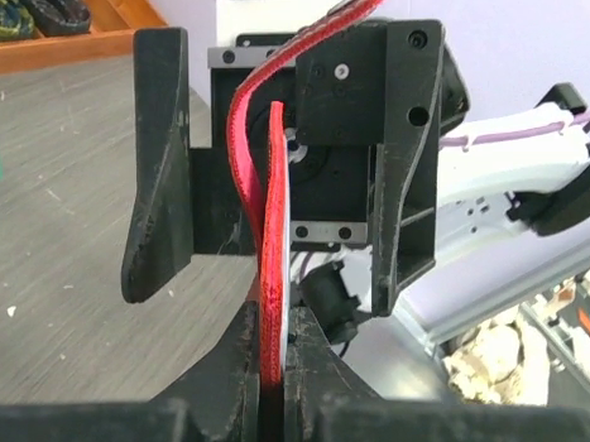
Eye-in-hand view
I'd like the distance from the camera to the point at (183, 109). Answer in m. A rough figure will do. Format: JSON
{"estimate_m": 0.23}
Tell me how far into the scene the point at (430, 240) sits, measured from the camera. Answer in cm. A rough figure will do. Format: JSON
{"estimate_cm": 24}
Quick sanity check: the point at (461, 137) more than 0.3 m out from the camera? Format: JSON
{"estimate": true}
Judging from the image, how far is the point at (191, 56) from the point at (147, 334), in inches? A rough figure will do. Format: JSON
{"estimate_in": 20}
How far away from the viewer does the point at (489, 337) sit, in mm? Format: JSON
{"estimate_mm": 965}
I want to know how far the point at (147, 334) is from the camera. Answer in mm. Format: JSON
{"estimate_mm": 578}
